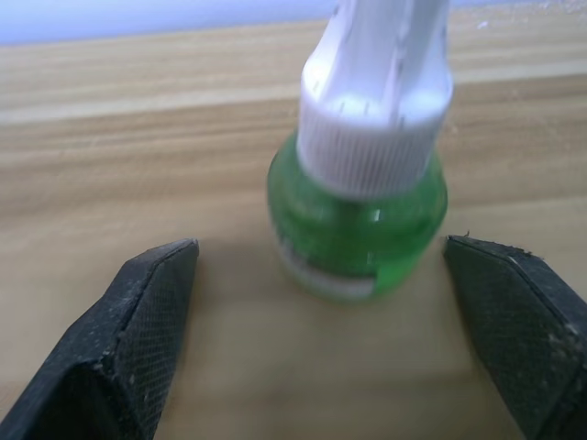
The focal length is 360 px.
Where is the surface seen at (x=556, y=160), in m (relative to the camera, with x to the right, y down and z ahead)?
(0.090, -0.020, 0.123)

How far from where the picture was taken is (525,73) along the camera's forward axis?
0.152 m

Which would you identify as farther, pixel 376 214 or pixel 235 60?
pixel 235 60

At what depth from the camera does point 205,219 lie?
4.46 inches

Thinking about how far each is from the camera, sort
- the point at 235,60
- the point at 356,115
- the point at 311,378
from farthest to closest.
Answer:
the point at 235,60, the point at 311,378, the point at 356,115

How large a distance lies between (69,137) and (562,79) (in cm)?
19.9

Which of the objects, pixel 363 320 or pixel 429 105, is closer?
pixel 429 105

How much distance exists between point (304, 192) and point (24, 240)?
0.094 m

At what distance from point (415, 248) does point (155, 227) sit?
0.251 ft

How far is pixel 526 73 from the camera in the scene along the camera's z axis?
0.152m

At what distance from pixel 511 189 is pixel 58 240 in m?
0.145

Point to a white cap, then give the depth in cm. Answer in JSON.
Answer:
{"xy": [368, 183], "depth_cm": 6.7}

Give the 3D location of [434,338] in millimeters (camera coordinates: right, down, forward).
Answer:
(36, 31, 92)

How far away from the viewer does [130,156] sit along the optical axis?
12.9 cm

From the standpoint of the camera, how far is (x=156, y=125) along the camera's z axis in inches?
5.44

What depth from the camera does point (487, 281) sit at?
0.079 meters

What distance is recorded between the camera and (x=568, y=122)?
0.439 ft

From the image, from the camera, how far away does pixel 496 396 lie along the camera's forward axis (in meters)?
0.084
